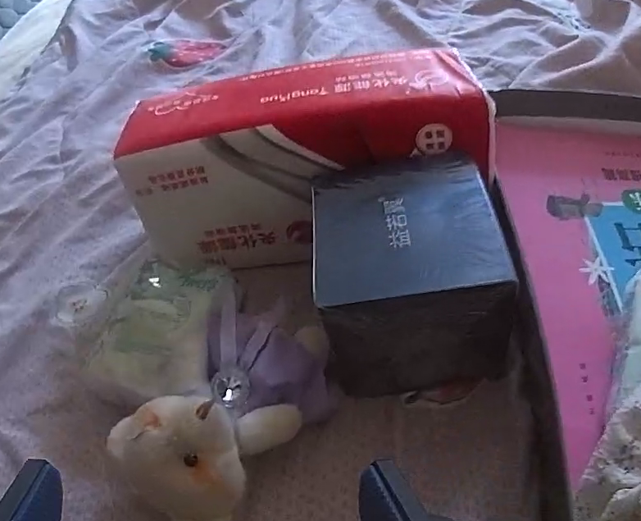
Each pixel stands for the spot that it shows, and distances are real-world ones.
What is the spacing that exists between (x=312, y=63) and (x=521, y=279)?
0.481 feet

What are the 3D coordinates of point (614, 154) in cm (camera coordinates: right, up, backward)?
(18.8, 7.2, -27.8)

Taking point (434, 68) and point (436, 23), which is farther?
point (436, 23)

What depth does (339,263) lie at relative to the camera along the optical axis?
188 mm

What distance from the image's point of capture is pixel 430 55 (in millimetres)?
239

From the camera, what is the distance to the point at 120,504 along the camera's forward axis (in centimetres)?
19.0

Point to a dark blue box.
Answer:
(413, 272)

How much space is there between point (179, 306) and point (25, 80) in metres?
0.432

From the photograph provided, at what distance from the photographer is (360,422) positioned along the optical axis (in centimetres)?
21.3

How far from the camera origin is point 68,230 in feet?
1.016

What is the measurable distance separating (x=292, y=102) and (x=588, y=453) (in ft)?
0.642

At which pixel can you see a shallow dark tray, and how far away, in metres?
(543, 395), 0.176 metres

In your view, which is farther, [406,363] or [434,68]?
[434,68]

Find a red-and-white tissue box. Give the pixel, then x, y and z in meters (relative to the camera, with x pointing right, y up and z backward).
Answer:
(297, 166), at (-0.009, 0.042, -0.226)

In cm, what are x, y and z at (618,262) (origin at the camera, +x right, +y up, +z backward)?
(15.6, 0.5, -23.1)

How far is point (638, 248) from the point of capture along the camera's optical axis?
0.771 ft

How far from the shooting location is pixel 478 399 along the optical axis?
21.0 centimetres

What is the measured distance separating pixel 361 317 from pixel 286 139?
0.087 metres

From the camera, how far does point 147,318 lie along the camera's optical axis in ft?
0.746

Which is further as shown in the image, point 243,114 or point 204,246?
point 204,246

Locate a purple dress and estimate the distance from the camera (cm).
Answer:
(282, 368), 20.0 cm
